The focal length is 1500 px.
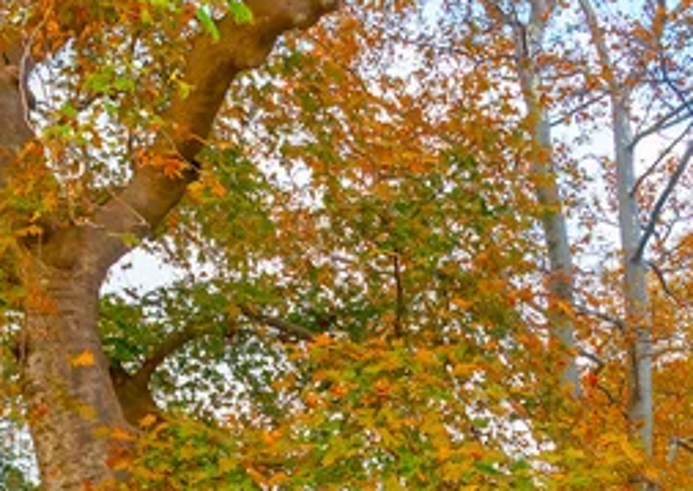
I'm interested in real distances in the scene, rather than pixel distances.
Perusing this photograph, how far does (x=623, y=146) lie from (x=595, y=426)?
5379 millimetres

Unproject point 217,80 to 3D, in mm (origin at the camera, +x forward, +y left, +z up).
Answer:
(14852, 1263, 1602)

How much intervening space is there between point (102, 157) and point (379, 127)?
337 centimetres

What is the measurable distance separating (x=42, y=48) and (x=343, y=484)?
17.9ft

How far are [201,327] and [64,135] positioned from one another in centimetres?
745

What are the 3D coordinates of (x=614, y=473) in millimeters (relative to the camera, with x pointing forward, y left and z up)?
(13050, -2344, -1984)

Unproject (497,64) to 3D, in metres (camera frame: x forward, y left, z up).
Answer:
(23.70, -2.34, 2.79)

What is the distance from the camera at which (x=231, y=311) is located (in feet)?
56.0

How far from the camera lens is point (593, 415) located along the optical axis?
73.1 ft

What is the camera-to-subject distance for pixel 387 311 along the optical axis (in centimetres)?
1734

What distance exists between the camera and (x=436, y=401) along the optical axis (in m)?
13.3

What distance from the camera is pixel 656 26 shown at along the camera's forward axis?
72.7ft

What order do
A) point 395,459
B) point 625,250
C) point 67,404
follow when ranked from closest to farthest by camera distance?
point 395,459
point 67,404
point 625,250

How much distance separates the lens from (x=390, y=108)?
67.8 feet

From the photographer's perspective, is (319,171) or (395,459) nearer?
(395,459)

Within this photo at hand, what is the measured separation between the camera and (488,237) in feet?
56.9

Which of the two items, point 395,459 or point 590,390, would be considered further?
point 590,390

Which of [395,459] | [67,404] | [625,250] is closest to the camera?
[395,459]

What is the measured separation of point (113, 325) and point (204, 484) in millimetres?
4979

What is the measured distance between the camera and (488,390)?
44.8ft

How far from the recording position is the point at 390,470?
12.5 meters

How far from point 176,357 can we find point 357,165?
131 inches

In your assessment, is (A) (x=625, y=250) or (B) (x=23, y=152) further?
(A) (x=625, y=250)
